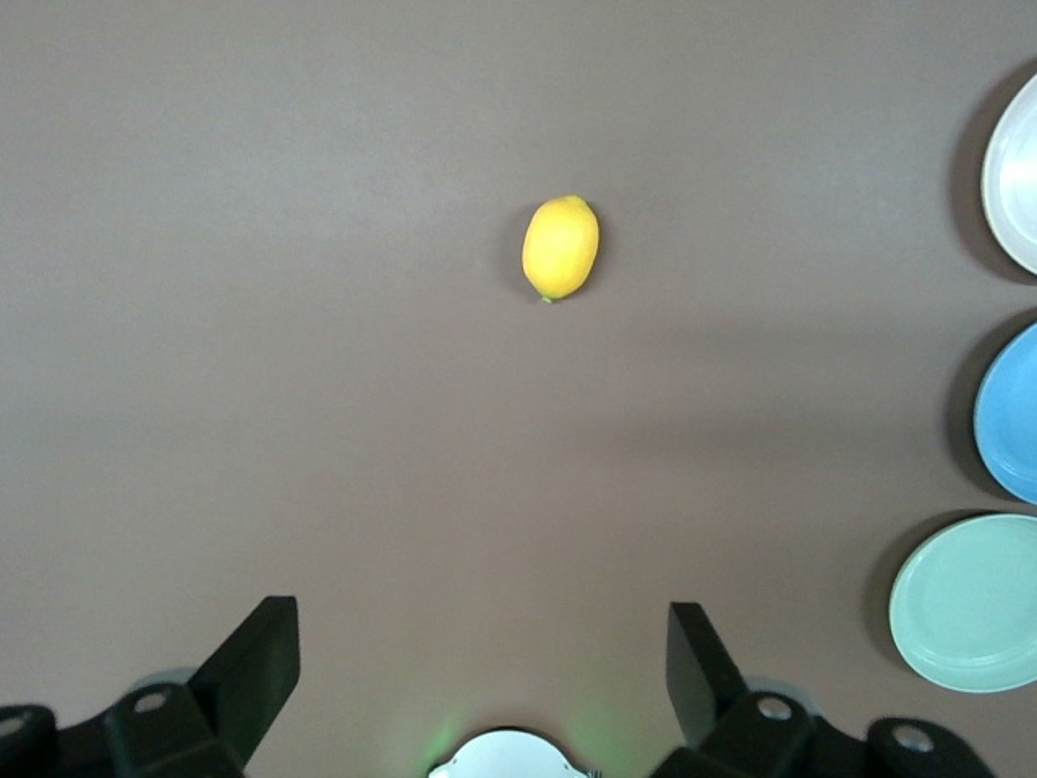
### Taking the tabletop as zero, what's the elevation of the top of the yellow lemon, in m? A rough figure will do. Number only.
0.06

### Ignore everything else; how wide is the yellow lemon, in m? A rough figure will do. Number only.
0.06

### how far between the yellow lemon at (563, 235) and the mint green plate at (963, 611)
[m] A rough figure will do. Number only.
0.56

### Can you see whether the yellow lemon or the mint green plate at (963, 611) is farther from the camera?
mint green plate

